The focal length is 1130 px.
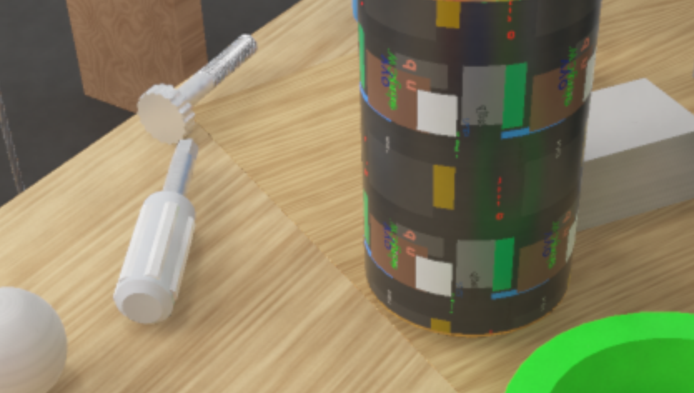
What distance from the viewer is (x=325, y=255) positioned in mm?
394

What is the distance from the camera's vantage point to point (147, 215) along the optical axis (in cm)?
38.3

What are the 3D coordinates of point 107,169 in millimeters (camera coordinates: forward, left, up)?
(442, 95, 11)

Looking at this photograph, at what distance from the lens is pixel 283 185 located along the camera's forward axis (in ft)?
1.403

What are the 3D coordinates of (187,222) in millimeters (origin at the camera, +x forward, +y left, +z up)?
(388, 55, -9)

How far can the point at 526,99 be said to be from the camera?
30.4 cm

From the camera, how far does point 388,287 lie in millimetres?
357

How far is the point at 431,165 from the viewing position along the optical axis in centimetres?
31.8

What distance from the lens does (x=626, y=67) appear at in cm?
48.8

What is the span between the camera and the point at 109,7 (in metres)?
2.101

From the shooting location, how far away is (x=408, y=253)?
34.2 cm
